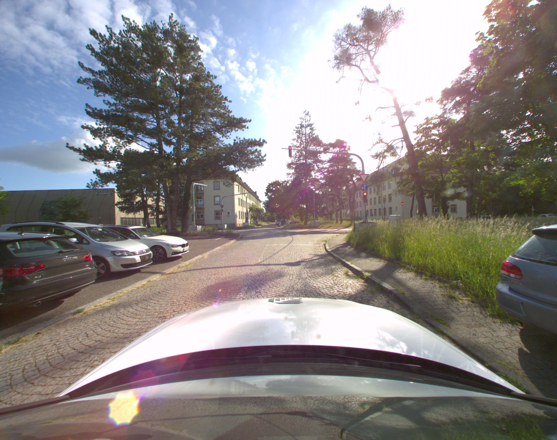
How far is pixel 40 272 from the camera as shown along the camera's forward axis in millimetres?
3479

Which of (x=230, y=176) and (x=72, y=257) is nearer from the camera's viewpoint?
(x=72, y=257)

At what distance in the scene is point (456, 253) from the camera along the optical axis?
531 cm

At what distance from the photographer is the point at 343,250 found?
9630 millimetres

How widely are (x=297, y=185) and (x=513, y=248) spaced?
40.7 m

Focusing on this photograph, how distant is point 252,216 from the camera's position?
6871 cm

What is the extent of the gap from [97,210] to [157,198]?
21.4m

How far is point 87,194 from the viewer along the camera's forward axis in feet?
162

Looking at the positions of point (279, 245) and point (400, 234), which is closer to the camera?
point (400, 234)

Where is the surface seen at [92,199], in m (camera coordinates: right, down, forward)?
(-45.00, -4.46, 49.46)

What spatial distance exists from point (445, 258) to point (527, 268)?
10.3ft

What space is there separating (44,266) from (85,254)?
694 mm

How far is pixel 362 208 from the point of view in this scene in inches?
2927

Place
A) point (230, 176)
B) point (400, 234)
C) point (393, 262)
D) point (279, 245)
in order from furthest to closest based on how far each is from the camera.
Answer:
point (230, 176) → point (279, 245) → point (400, 234) → point (393, 262)

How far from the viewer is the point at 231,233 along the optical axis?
21710 millimetres

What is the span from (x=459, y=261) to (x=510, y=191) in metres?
86.3

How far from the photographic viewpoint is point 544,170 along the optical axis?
1414cm

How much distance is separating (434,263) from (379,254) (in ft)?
8.67

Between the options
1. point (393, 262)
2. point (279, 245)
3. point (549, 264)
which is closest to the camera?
point (549, 264)

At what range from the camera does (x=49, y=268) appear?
3.56 m

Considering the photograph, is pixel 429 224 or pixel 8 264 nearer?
pixel 8 264

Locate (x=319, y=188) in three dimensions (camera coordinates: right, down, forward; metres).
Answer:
(6.62, -5.36, 37.41)

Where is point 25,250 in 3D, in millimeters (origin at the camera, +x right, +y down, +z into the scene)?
(-4218, 518, 3419)
